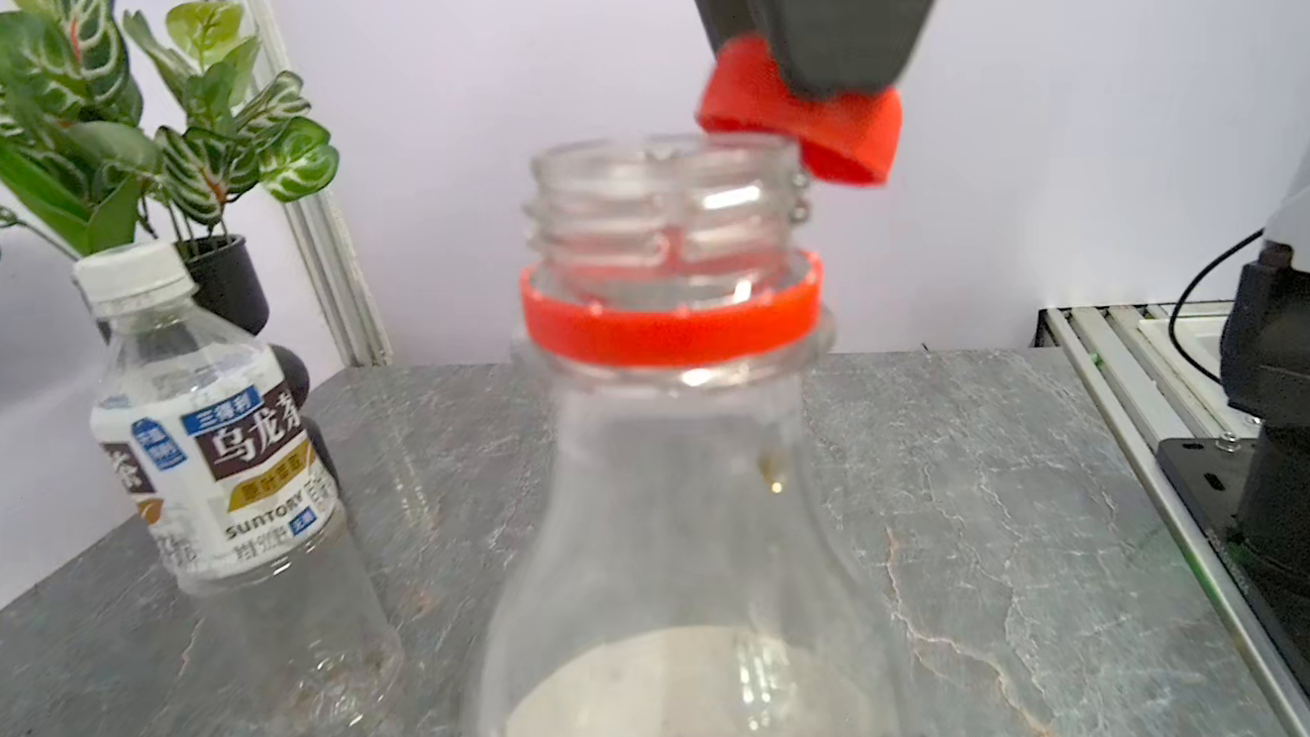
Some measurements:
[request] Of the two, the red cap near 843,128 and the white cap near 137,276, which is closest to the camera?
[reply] Should be the red cap.
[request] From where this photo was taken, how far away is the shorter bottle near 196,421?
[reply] Depth: 24 cm.
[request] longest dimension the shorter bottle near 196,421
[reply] Roughly 21 cm.
